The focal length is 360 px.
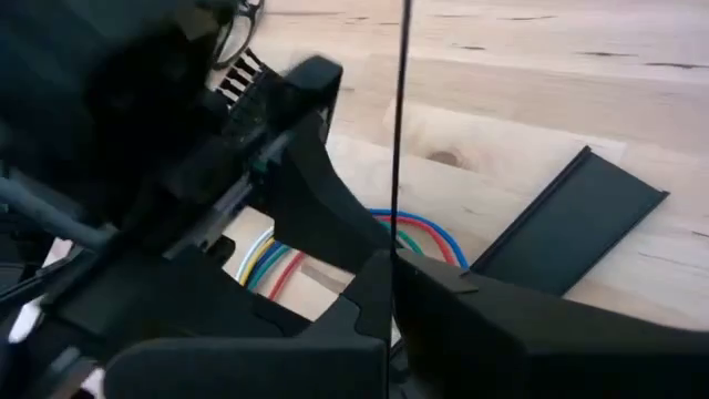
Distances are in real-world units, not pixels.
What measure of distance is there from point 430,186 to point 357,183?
69mm

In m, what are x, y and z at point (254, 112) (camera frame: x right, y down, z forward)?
(-0.109, -0.096, 0.384)

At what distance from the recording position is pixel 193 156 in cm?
12.2

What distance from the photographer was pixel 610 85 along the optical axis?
236mm

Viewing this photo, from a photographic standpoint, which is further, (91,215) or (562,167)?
(562,167)

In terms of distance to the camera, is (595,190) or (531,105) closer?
(595,190)

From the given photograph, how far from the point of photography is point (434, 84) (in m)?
0.306

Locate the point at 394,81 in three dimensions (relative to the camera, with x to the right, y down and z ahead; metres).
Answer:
(0.036, -0.110, 0.328)

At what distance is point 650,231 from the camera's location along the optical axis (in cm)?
20.5

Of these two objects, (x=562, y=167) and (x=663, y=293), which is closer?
(x=663, y=293)

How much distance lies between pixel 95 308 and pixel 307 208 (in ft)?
0.241

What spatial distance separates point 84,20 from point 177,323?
0.073 metres

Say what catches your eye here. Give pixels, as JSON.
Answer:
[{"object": "thin black zip tie", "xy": [398, 111]}]

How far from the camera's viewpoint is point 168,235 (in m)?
0.114

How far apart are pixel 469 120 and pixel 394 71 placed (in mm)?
92

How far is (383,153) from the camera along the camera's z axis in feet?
1.029

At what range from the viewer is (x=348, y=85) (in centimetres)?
35.6

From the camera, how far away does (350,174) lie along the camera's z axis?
12.85 inches
